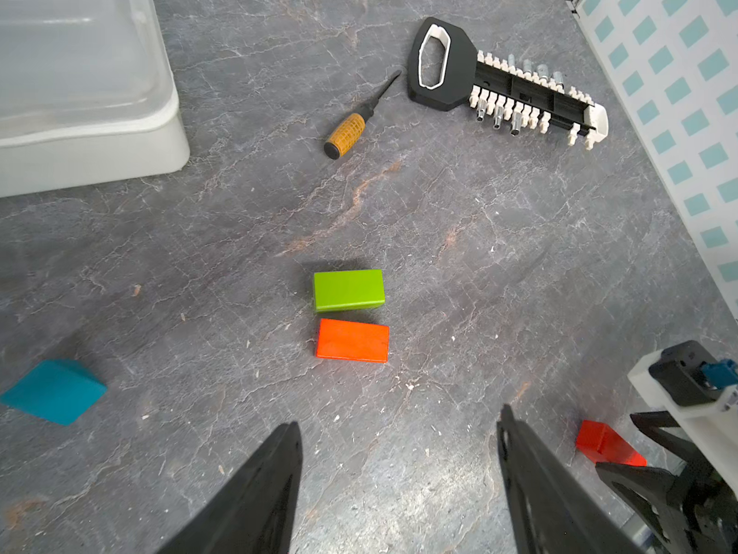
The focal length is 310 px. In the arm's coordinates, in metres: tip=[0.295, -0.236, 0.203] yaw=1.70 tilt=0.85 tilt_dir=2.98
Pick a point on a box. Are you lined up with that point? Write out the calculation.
Box: at (45, 120)
Where the gripper would land if lowered vertically: (328, 406)
Error right in the picture ≈ -0.186 m
Error up in the picture ≈ 0.156 m
Picture right, in the arm's axes = (cos(yaw), sin(yaw)) = (cos(1.70), sin(1.70)) = (-0.129, 0.992)
Picture up, in the arm's axes = (-sin(yaw), cos(yaw)) = (-0.992, -0.129)
Move = error right × picture right + error up × picture up = -0.186 × (-0.129, 0.992) + 0.156 × (-0.992, -0.129) = (-0.131, -0.205) m
Target = tip + move = (0.295, -0.236) + (-0.131, -0.205) = (0.164, -0.441) m
Length of the move = √((-0.131)² + (-0.205)²) = 0.243 m
Lined up (within 0.02 m)? 0.243 ≥ 0.02, so no
